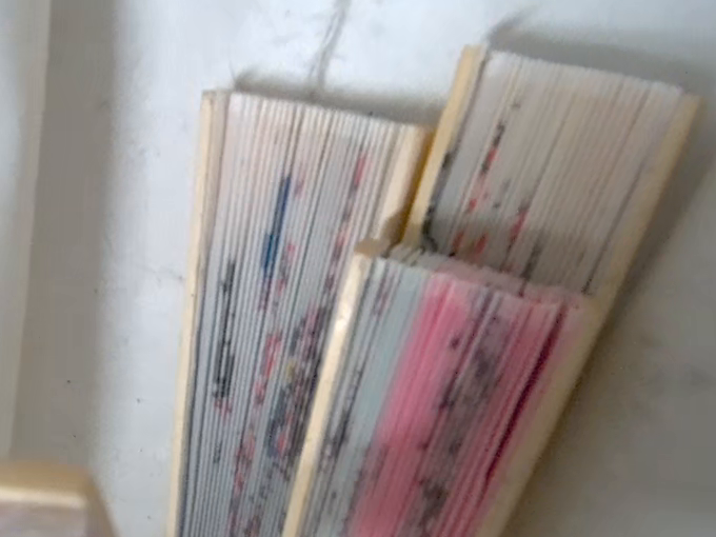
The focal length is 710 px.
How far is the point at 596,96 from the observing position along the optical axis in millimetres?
118

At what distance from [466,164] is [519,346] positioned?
28 mm

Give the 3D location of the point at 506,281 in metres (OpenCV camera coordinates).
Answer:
(0.021, 0.003, 0.119)

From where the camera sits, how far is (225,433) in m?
0.14

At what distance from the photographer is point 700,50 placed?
4.91 inches

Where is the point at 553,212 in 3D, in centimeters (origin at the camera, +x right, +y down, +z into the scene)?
(2.8, -0.7, 12.6)

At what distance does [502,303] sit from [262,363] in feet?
0.15

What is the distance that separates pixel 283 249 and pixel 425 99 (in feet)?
0.11

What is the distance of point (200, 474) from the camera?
0.15 meters

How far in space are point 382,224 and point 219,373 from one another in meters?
0.04

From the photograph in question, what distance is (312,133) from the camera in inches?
4.78

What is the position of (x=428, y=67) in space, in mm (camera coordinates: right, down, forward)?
(9, -30, 132)

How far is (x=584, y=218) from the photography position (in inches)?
4.93

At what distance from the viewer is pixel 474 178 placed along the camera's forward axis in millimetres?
125

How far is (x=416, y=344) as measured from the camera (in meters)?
0.12

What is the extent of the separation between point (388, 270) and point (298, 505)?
1.91 inches

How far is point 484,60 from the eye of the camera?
11.9 cm

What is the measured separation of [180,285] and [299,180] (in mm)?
35
